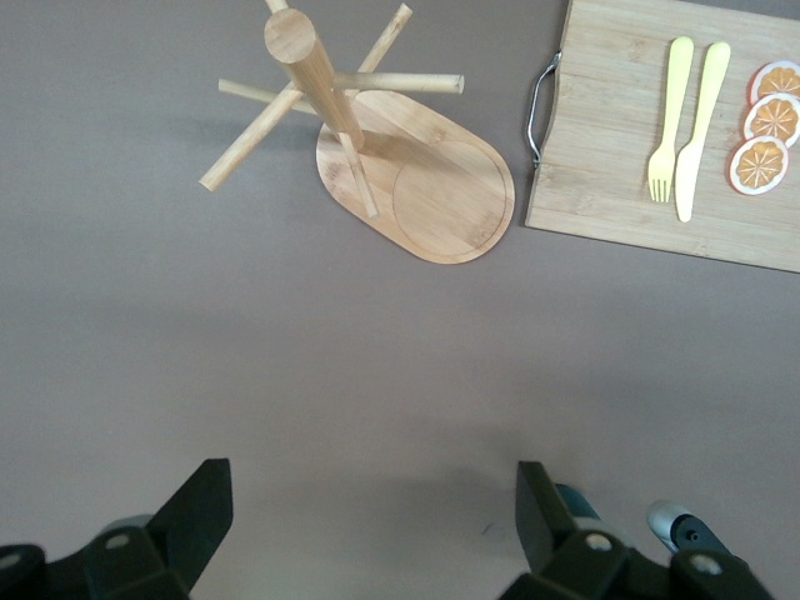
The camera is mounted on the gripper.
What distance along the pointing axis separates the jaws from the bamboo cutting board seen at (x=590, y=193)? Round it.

Approximately 35 centimetres.

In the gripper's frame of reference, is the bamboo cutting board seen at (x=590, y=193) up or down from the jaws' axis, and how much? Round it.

Up 15 centimetres.

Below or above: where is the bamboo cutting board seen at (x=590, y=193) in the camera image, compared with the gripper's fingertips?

Above.

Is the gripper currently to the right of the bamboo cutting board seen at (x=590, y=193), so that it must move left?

No.

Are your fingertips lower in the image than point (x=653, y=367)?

Yes.

